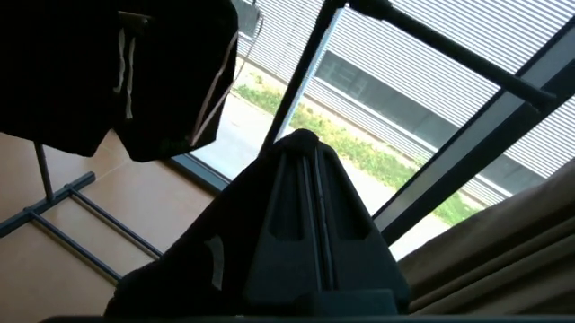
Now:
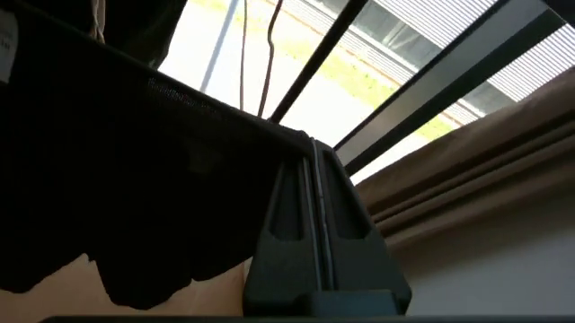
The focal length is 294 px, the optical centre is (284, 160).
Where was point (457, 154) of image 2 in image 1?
[481, 238]
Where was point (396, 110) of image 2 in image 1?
[415, 189]
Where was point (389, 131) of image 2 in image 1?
[407, 209]
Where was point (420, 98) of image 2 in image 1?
[436, 176]
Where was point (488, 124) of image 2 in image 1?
[512, 204]
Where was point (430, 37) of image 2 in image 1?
[444, 120]
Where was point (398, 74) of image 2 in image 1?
[416, 152]
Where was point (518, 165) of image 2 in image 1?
[549, 253]
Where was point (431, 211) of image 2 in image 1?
[459, 306]
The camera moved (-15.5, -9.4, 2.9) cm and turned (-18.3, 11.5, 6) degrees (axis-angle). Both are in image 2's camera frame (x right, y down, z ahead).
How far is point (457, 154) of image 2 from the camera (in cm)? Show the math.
In image 1: (481, 238)
Lens distortion: small
With the camera's turn undone = (481, 238) rotated by (18.3, -11.5, -6) degrees = (403, 124)
Disparity in x = 403 − 457 = -54 px
Pixels from centre = 403 − 284 = 119 px
Depth = (focal length × move right − pixels from centre × move ahead) / disparity = (294 × (-15.5) − 119 × 2.9) / (-54) = (-4557 − 345.1) / (-54) = -4902.1 / (-54) = 90.8 cm
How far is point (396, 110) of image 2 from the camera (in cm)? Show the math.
In image 1: (415, 189)
Lens distortion: small
With the camera's turn undone = (415, 189) rotated by (18.3, -11.5, -6) degrees = (349, 85)
Disparity in x = 349 − 396 = -47 px
Pixels from centre = 349 − 284 = 65 px
Depth = (focal length × move right − pixels from centre × move ahead) / disparity = (294 × (-15.5) − 65 × 2.9) / (-47) = (-4557 − 188.5) / (-47) = -4745.5 / (-47) = 101.0 cm
